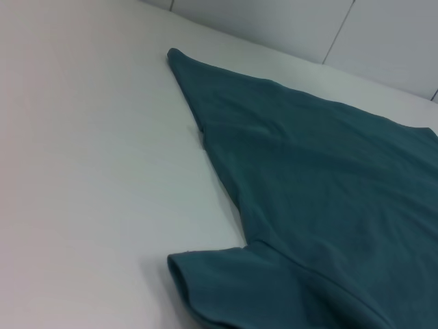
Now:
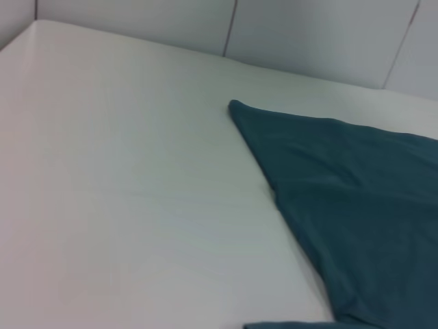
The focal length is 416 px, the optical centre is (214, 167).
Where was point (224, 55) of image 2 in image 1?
[170, 9]
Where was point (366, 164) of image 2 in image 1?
[296, 123]
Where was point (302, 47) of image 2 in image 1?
[249, 12]
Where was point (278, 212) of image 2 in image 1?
[205, 151]
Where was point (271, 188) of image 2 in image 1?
[200, 131]
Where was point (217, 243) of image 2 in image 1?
[138, 171]
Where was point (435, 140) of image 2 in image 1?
[364, 111]
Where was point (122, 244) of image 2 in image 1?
[33, 160]
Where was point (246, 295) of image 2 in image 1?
[160, 216]
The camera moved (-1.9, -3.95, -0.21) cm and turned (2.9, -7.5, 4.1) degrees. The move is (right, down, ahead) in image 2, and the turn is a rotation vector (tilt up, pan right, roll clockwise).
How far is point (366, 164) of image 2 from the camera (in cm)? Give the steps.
Match in image 1: (296, 123)
Lens distortion: small
Without the rotation = (296, 123) rotated by (-2.9, 7.5, -4.1) degrees = (351, 135)
Disparity in y = 135 - 164 = -29 px
Pixels from centre = 135 - 167 = -32 px
Depth = (focal length * move down - pixels from centre * move ahead) / disparity = (416 * (-3.95) - (-32) * (-0.21)) / (-29) = (-1643.2 - 6.72) / (-29) = -1649.92 / (-29) = 56.9 cm
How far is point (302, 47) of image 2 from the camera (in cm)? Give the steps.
Match in image 1: (249, 12)
Lens distortion: small
Without the rotation = (249, 12) rotated by (-2.9, 7.5, -4.1) degrees = (293, 29)
Disparity in y = 29 - 47 = -18 px
Pixels from centre = 29 - 167 = -138 px
Depth = (focal length * move down - pixels from centre * move ahead) / disparity = (416 * (-3.95) - (-138) * (-0.21)) / (-18) = (-1643.2 - 28.98) / (-18) = -1672.18 / (-18) = 92.9 cm
